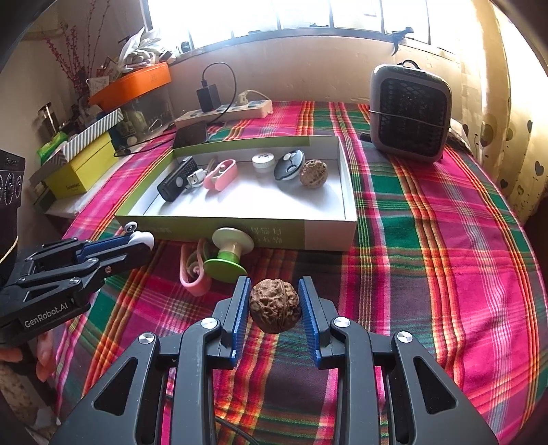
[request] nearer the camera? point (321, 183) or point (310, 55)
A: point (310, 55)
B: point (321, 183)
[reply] B
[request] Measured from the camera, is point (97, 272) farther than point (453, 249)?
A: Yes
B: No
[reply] B
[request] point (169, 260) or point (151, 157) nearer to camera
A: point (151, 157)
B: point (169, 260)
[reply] B
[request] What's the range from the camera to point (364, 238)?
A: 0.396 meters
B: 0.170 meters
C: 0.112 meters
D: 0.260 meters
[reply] B
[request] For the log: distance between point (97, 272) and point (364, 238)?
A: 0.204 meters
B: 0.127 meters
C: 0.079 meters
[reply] A
